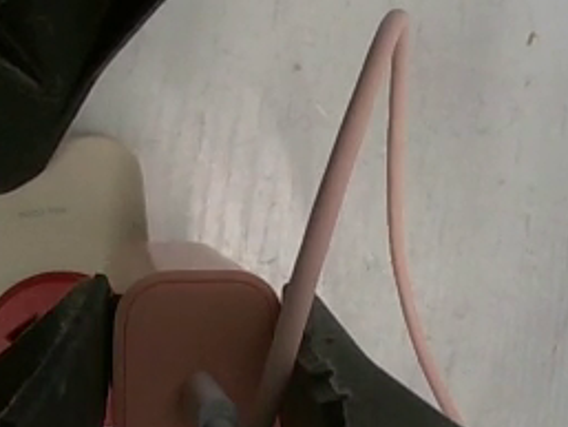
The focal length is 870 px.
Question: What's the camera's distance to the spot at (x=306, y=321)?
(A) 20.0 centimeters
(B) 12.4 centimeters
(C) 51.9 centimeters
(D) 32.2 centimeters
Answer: B

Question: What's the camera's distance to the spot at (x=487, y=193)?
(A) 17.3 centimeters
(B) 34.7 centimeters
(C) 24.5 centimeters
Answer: C

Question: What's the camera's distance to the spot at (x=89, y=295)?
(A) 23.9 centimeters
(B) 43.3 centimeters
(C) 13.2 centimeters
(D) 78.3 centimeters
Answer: C

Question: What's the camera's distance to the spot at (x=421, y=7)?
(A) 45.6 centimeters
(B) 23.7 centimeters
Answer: B

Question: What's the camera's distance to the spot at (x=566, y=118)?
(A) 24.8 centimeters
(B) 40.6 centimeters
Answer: A

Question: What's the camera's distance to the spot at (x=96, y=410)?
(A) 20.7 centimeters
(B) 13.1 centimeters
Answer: B

